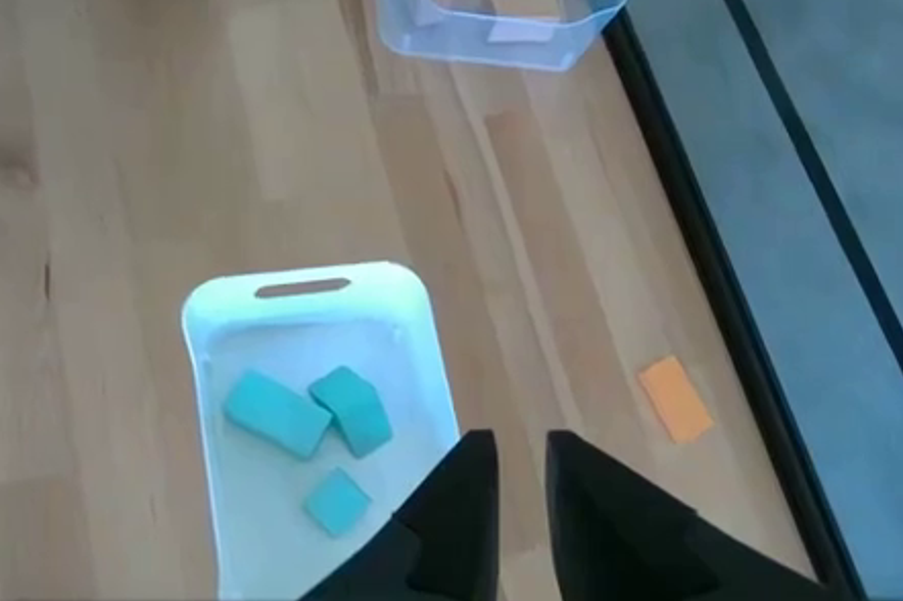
**Question:** From the camera's view, which side of the teal block at <338, 503> should I push, right or left, to slide it away from the orange block at <664, 381>?
**Answer:** Right.

**Question:** The gripper is over the teal block at <338, 503> and must go to the orange block at <664, 381>. Which way across the image should it move, right or left?
**Answer:** Right.

**Question:** If the photo were rotated a quarter turn clockwise, would the white tray at <282, 326> end up nearer the bottom or top?
**Answer:** Top.

